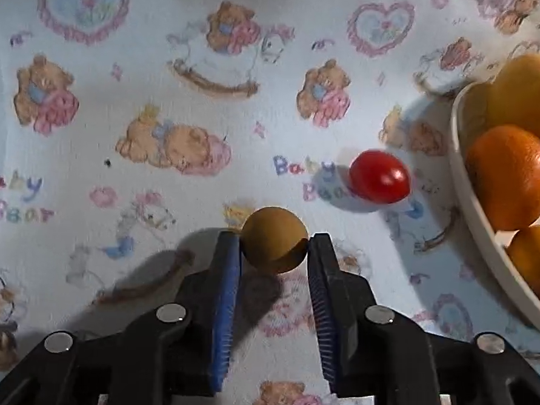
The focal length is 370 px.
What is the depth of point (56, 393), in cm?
5.1
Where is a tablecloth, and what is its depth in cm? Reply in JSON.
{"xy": [90, 45], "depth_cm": 13.1}
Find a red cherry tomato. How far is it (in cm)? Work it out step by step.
Position in the image: (379, 176)
Edge pixels: (379, 150), (379, 205)
Span in the image = 205 - 150 = 55 px
Actual span: about 2.4 cm
Depth = focal length * actual span / span in the image = 370 * 2.4 / 55 = 16.1 cm
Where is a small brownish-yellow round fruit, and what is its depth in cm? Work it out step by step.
Position in the image: (274, 239)
Edge pixels: (266, 273), (279, 207)
Span in the image = sqrt((279 - 266)^2 + (273 - 207)^2) = 67 px
Actual span: about 2.2 cm
Depth = focal length * actual span / span in the image = 370 * 2.2 / 67 = 12.1 cm
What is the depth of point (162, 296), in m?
0.116
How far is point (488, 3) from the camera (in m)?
0.165
